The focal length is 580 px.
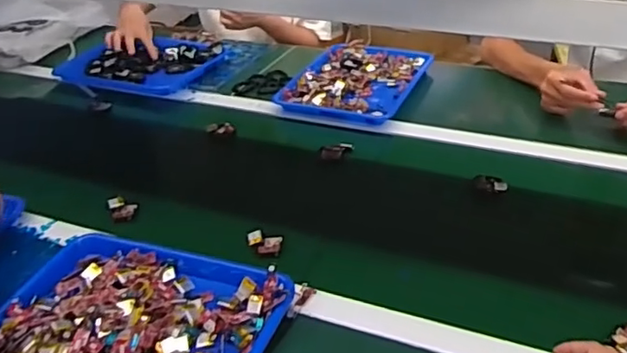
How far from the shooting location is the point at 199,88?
1211 millimetres

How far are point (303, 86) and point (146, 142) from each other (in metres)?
0.334

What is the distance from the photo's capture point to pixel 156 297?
2.330 ft

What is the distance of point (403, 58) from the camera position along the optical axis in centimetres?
123.2

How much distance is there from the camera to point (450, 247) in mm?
899

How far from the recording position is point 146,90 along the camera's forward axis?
3.960ft

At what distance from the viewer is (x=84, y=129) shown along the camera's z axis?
3.751ft

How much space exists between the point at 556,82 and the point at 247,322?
64.9cm

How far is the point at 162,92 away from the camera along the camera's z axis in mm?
1193

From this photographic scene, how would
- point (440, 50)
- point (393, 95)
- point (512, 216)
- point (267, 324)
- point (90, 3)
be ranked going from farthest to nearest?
point (440, 50), point (90, 3), point (393, 95), point (512, 216), point (267, 324)

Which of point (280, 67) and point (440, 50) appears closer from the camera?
point (280, 67)

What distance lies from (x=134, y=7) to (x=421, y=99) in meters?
0.671

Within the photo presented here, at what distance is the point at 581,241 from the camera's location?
4.111 feet

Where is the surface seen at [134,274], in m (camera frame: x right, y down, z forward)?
(-0.219, 0.120, 0.747)

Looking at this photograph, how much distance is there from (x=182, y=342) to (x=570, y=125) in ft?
2.469

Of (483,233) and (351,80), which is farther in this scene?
(351,80)

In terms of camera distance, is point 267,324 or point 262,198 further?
point 262,198

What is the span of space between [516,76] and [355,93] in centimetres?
32.4

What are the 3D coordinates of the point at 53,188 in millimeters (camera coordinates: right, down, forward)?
(-481, 20, 1127)

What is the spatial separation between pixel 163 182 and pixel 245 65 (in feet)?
1.010

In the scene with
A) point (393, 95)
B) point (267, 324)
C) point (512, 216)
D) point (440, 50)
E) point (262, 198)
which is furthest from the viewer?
point (440, 50)

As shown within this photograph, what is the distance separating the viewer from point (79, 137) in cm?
114.0

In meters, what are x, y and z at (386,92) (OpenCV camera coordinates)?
(0.143, -0.166, 1.132)
